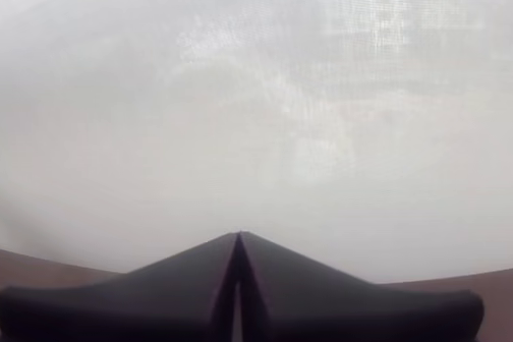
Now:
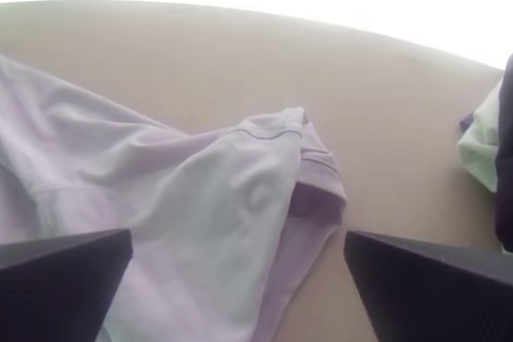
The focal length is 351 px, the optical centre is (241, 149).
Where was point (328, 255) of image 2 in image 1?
out of view
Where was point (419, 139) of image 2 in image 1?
out of view
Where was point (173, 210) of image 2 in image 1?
out of view
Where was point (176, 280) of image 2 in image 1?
out of view
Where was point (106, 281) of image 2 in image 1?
on the gripper
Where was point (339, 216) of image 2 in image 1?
out of view
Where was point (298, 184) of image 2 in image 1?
out of view
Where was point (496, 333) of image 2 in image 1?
on the gripper
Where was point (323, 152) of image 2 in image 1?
out of view
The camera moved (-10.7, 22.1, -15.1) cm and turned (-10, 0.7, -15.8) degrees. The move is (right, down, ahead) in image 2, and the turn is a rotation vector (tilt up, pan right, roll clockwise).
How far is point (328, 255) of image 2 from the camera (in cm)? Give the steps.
Match in image 1: out of view, so can't triangulate
Estimated depth ~ 23.7 cm
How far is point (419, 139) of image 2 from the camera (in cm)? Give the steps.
Match in image 1: out of view, so can't triangulate
Estimated depth ~ 29.1 cm
